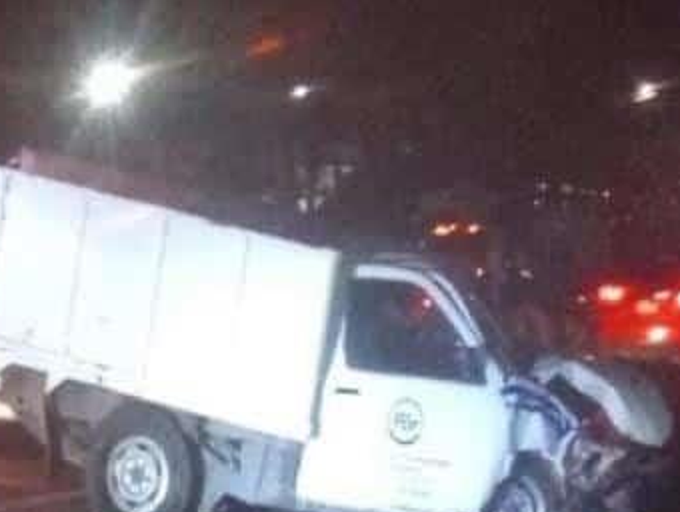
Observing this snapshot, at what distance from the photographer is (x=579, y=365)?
15201 millimetres

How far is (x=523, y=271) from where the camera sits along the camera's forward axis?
1135 inches

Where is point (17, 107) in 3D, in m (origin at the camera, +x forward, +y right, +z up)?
(29.99, -3.85, 1.78)

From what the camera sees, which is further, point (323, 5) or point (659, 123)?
point (659, 123)

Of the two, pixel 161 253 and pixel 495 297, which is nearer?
pixel 161 253

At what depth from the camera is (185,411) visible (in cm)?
1536

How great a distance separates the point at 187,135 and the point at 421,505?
1974 cm

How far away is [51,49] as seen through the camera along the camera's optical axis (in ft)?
98.7

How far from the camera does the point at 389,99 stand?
36099 millimetres

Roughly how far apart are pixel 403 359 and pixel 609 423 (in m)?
1.31

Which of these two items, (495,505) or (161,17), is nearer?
(495,505)

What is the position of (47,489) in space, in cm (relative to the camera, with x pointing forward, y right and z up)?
(1784, -208, -165)

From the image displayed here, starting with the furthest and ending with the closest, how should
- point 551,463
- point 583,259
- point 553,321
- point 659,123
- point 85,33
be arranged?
1. point 659,123
2. point 583,259
3. point 85,33
4. point 553,321
5. point 551,463

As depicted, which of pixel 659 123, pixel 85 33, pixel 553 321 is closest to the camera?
pixel 553 321

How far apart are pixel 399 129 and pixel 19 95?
8.32 m

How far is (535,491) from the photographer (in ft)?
48.8

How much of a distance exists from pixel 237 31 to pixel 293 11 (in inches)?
41.5

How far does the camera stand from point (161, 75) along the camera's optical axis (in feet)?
107

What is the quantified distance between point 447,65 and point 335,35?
265 centimetres

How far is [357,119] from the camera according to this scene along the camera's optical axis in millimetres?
36369

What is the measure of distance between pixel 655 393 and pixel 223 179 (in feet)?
56.5

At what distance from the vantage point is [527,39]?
125 feet

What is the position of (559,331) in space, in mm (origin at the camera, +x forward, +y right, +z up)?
(20332, 1787, -612)
